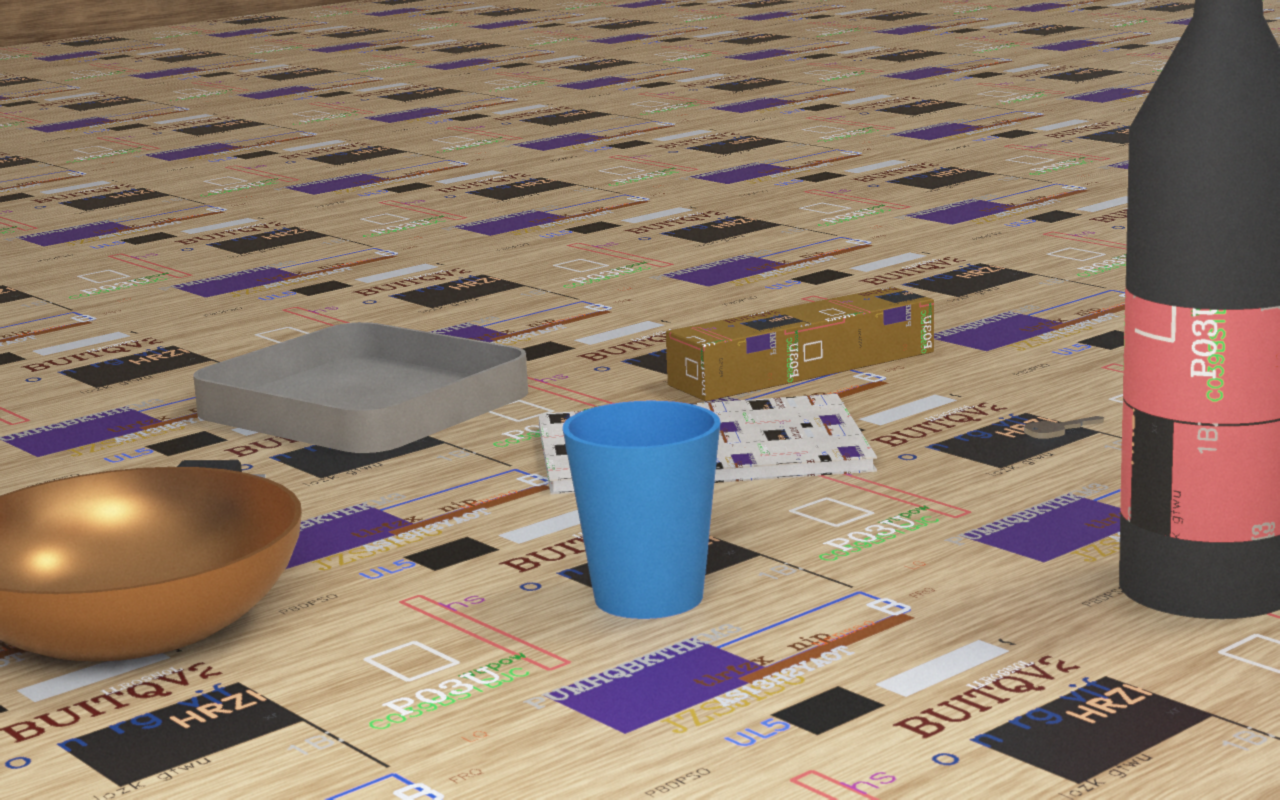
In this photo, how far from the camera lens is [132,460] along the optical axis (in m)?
1.389

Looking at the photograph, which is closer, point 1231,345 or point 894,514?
point 1231,345

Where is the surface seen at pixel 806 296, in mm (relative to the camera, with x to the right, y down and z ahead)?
(129, -80, 1714)

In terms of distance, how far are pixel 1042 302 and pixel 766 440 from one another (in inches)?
15.95

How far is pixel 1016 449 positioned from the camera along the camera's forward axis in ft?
4.390

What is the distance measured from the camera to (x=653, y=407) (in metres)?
1.142

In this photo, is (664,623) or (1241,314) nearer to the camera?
(1241,314)

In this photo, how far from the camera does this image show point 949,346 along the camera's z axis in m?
1.562

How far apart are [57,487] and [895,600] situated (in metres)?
0.445

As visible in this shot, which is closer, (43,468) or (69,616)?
(69,616)

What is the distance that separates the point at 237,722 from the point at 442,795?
0.128m

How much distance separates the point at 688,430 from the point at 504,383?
35.1 centimetres

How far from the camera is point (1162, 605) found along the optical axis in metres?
1.088

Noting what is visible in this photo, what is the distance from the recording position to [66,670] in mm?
1076

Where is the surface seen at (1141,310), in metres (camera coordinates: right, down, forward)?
(0.240, -0.043, 1.060)

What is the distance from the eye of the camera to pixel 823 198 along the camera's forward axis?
6.763ft

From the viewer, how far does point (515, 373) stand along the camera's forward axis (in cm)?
147.3
